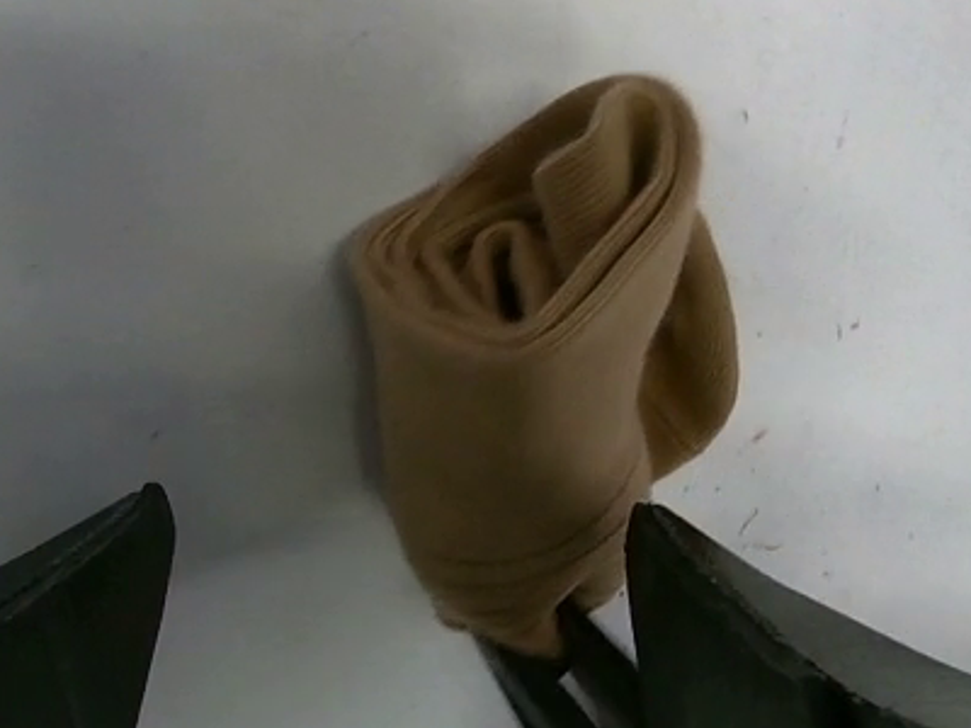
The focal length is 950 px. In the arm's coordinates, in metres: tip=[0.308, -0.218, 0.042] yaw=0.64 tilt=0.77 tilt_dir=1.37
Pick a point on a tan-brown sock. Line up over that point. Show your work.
Tan-brown sock: at (549, 338)
Where the gripper would land: (304, 449)
Error right in the image: about 0.018 m
Error up in the image: about 0.030 m
Image right, in the arm's axes = (cos(yaw), sin(yaw)) = (cos(0.64), sin(0.64)) = (0.802, 0.597)
Image up, in the arm's axes = (-sin(yaw), cos(yaw)) = (-0.597, 0.802)
Move = error right * image right + error up * image up = 0.018 * (0.802, 0.597) + 0.030 * (-0.597, 0.802) = (-0.003, 0.035) m
New position = tip + move = (0.308, -0.218) + (-0.003, 0.035) = (0.305, -0.183) m
Length of the move = sqrt((-0.003)^2 + 0.035^2) = 0.035 m
Already lined up (within 0.02 m)? 0.035 >= 0.02, so no
